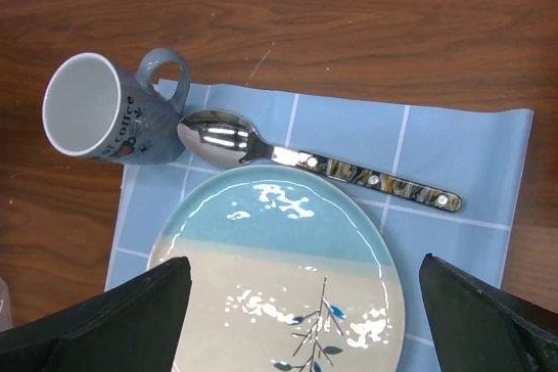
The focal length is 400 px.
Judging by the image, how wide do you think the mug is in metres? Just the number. 0.064
